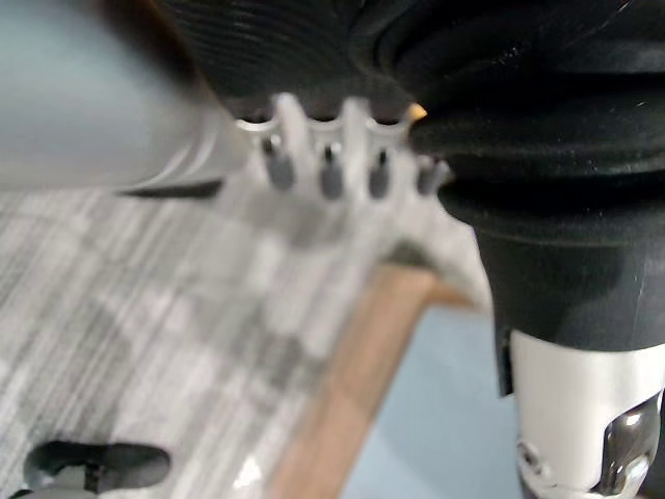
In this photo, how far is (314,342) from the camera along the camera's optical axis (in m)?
0.649

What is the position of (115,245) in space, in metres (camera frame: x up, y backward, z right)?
(0.021, -0.481, -0.347)

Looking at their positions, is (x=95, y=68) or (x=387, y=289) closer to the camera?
(x=95, y=68)

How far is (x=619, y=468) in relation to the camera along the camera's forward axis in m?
0.077

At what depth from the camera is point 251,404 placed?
0.593 metres

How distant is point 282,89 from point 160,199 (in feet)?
1.669

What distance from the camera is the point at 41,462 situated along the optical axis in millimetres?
446

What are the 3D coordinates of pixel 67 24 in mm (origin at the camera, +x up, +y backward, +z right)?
(49, -64, -57)

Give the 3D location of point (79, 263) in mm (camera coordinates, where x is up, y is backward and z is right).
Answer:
(-6, -463, -388)

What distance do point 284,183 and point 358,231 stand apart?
1.757ft

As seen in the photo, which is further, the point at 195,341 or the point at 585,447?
the point at 195,341

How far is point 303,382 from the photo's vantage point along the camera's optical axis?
643 millimetres

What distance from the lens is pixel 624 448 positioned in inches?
2.90

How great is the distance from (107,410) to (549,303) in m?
0.631

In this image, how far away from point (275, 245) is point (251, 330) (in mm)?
162

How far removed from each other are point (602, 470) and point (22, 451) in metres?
0.674

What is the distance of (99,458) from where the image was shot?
1.569 feet

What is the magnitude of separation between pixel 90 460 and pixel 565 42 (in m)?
0.683

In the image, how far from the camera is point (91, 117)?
0.245ft

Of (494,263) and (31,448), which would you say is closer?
(494,263)

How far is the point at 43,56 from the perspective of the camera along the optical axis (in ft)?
0.205
